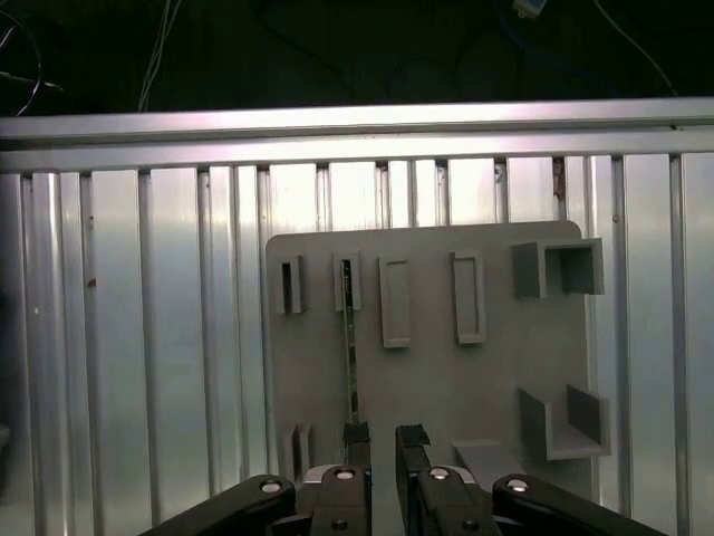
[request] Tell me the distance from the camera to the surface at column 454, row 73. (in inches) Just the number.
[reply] 43.4
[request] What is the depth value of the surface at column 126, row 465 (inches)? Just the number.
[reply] 11.6
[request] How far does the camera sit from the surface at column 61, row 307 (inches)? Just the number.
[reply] 11.6
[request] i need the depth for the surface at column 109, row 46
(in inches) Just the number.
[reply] 43.5
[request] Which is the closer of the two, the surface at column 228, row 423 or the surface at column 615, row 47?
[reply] surface at column 228, row 423
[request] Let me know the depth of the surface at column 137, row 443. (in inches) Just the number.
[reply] 11.6
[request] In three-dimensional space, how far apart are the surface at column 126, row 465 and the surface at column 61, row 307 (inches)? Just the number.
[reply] 4.5
